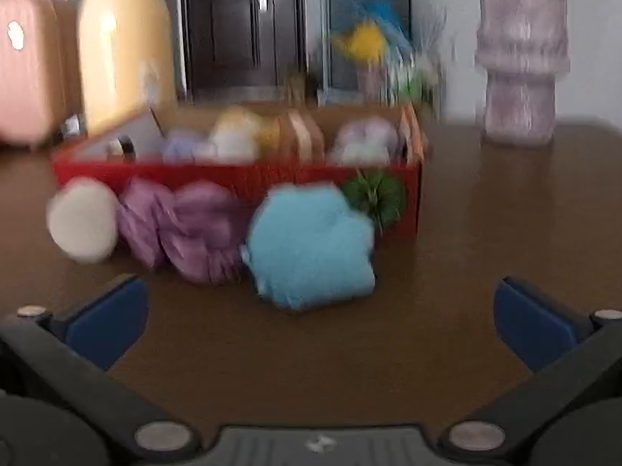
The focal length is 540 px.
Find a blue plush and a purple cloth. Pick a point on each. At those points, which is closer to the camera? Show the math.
Blue plush: at (307, 252), depth ≈ 34.0 cm
Purple cloth: at (196, 226), depth ≈ 37.5 cm
Compare the depths: 34.0 < 37.5
Closer to the camera: blue plush
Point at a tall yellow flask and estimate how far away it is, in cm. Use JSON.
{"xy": [124, 16], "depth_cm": 67.5}
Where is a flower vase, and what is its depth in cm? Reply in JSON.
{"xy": [522, 36], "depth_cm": 65.5}
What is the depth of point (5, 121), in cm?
72.4
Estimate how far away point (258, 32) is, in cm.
495.1
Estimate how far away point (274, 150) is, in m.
0.57
